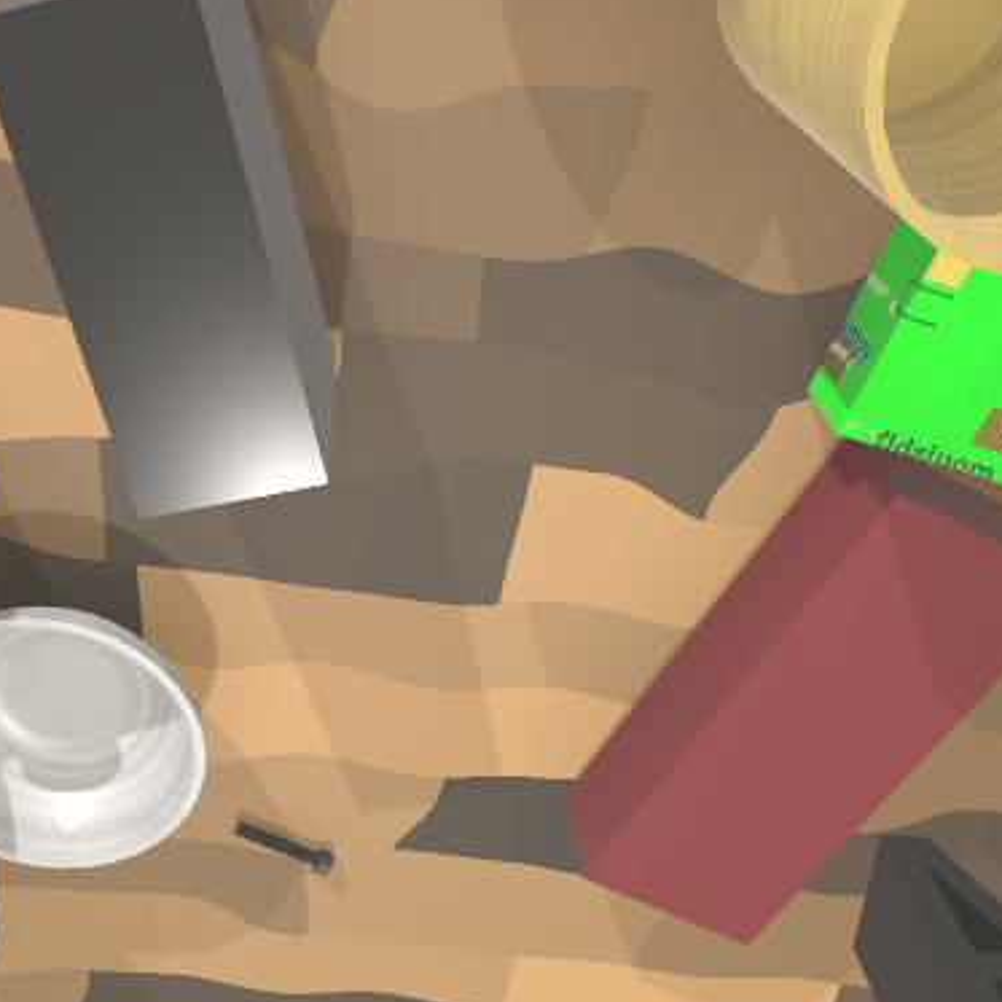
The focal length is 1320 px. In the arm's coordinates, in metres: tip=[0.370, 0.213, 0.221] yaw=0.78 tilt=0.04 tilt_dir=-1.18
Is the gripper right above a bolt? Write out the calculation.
Bolt: pixel (286, 847)
Where the gripper would land: (398, 247)
Gap right in the image: about -0.031 m
Gap up in the image: about -0.203 m
Image right, in the arm's axes = (cos(yaw), sin(yaw)) = (cos(0.78), sin(0.78)) = (0.711, 0.703)
Image up, in the arm's axes = (-sin(yaw), cos(yaw)) = (-0.703, 0.711)
Move = gap right * image right + gap up * image up = -0.031 * (0.711, 0.703) + (-0.203) * (-0.703, 0.711) = (0.121, -0.166) m
Target = tip + move = (0.370, 0.213) + (0.121, -0.166) = (0.491, 0.047) m
Length of the move = sqrt(0.121^2 + (-0.166)^2) = 0.205 m
Lined up (within 0.02 m)? 0.205 >= 0.02, so no
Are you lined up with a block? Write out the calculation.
Block: pixel (167, 218)
Where the gripper would land: (398, 247)
Gap right in the image: about -0.048 m
Gap up in the image: about 0.028 m
Image right, in the arm's axes = (cos(yaw), sin(yaw)) = (cos(0.78), sin(0.78)) = (0.711, 0.703)
Image up, in the arm's axes = (-sin(yaw), cos(yaw)) = (-0.703, 0.711)
Move = gap right * image right + gap up * image up = -0.048 * (0.711, 0.703) + 0.028 * (-0.703, 0.711) = (-0.054, -0.014) m
Target = tip + move = (0.370, 0.213) + (-0.054, -0.014) = (0.316, 0.199) m
Length of the move = sqrt((-0.054)^2 + (-0.014)^2) = 0.056 m
Lined up (within 0.02 m)? 0.056 >= 0.02, so no
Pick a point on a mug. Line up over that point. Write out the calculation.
Mug: pixel (995, 28)
Where the gripper would land: (398, 247)
Gap right in the image: about 0.137 m
Gap up in the image: about 0.056 m
Image right, in the arm's axes = (cos(yaw), sin(yaw)) = (cos(0.78), sin(0.78)) = (0.711, 0.703)
Image up, in the arm's axes = (-sin(yaw), cos(yaw)) = (-0.703, 0.711)
Move = gap right * image right + gap up * image up = 0.137 * (0.711, 0.703) + 0.056 * (-0.703, 0.711) = (0.058, 0.136) m
Target = tip + move = (0.370, 0.213) + (0.058, 0.136) = (0.428, 0.349) m
Length of the move = sqrt(0.058^2 + 0.136^2) = 0.148 m
Lined up already (within 0.02 m)? 0.148 >= 0.02, so no
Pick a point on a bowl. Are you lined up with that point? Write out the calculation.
Bowl: pixel (47, 737)
Where the gripper would land: (398, 247)
Gap right in the image: about -0.106 m
Gap up in the image: about -0.161 m
Image right, in the arm's axes = (cos(yaw), sin(yaw)) = (cos(0.78), sin(0.78)) = (0.711, 0.703)
Image up, in the arm's axes = (-sin(yaw), cos(yaw)) = (-0.703, 0.711)
Move = gap right * image right + gap up * image up = -0.106 * (0.711, 0.703) + (-0.161) * (-0.703, 0.711) = (0.038, -0.189) m
Target = tip + move = (0.370, 0.213) + (0.038, -0.189) = (0.408, 0.024) m
Length of the move = sqrt(0.038^2 + (-0.189)^2) = 0.193 m
Lined up (within 0.02 m)? 0.193 >= 0.02, so no
